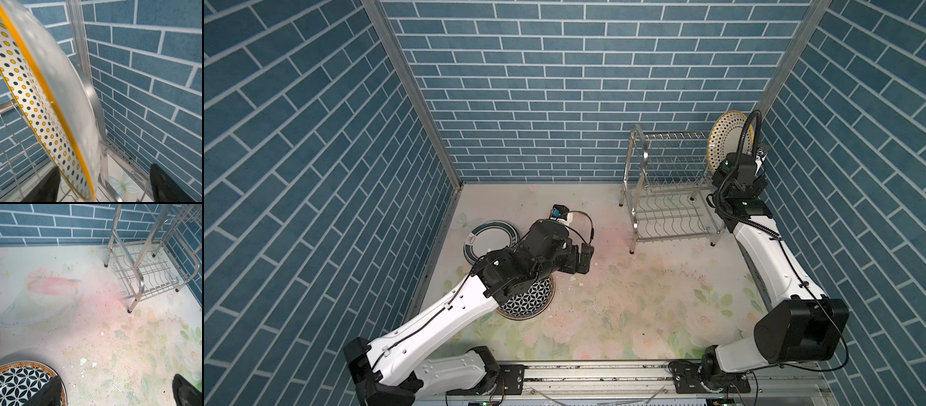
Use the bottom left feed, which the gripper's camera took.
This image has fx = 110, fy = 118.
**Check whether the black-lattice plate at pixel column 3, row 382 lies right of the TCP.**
No.

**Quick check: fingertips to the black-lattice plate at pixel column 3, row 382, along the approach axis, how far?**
~99 mm.

